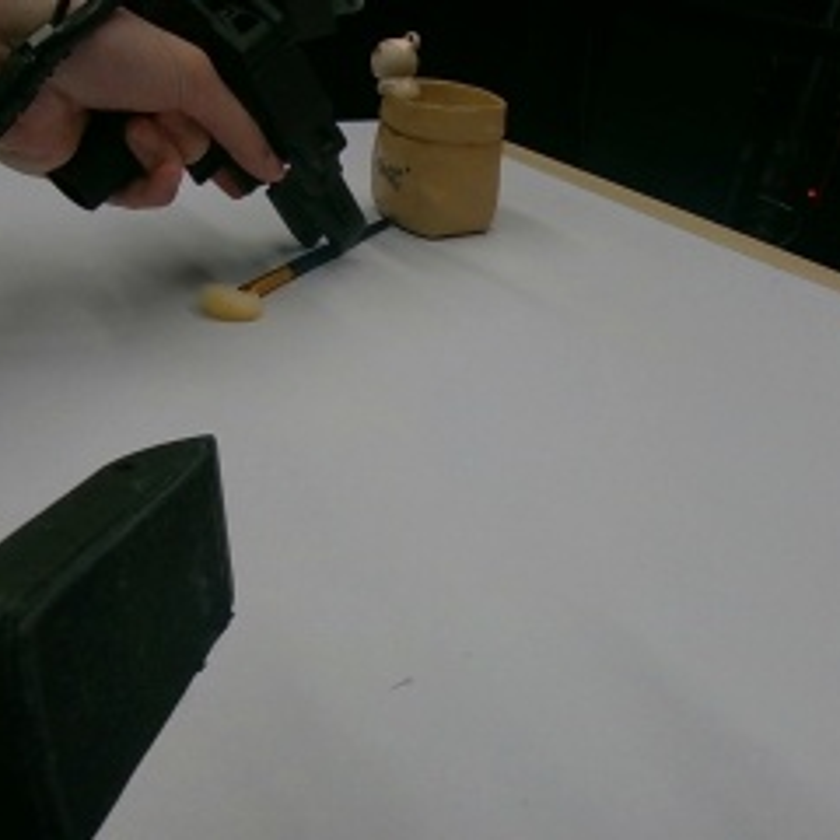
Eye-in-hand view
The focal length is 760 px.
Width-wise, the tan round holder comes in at 0.072 metres.
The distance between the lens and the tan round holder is 0.424 metres.
